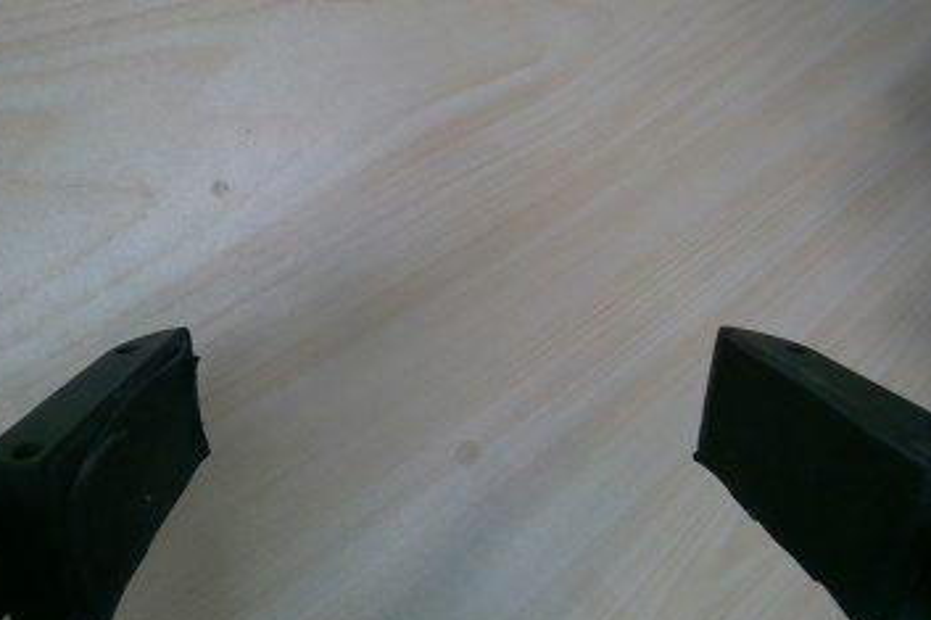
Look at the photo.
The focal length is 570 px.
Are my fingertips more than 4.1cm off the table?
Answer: No.
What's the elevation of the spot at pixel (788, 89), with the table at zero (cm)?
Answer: 0.0
